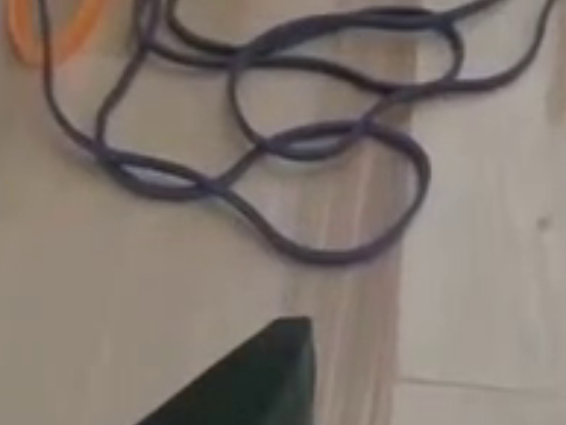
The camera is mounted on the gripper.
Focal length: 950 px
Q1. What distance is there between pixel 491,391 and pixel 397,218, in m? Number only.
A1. 0.045

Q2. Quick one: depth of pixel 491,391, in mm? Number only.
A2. 188

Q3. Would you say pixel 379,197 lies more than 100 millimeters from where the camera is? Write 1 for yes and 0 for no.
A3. 1

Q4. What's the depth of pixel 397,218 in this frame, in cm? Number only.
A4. 21.2

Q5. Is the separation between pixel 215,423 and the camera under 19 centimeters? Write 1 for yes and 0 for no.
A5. 1

